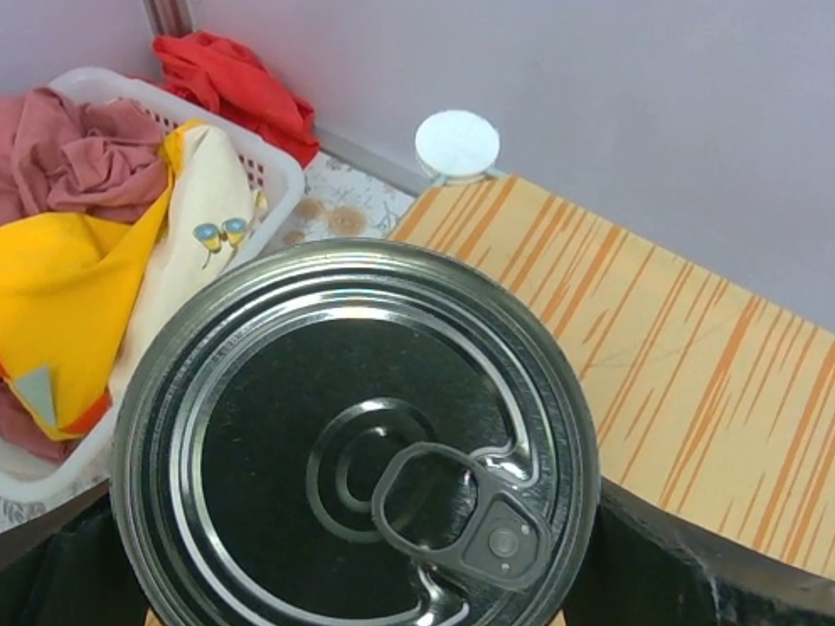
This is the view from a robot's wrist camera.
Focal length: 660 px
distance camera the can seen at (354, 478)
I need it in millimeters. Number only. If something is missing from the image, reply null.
120

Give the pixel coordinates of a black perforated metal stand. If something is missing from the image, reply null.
null

